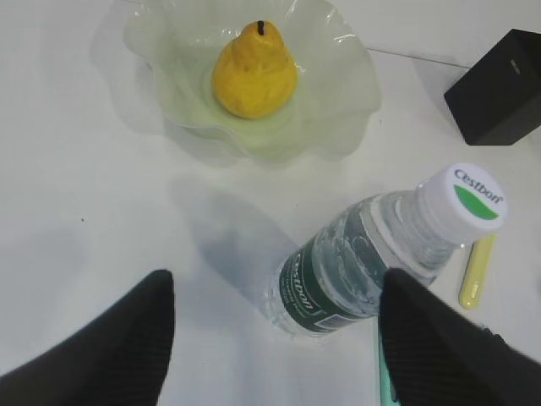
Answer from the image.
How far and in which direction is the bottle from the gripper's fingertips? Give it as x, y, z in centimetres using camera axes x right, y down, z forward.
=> (2.8, 2.3, 11.1)
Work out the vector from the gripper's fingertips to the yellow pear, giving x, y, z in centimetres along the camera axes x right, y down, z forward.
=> (-1.5, -12.2, 21.0)
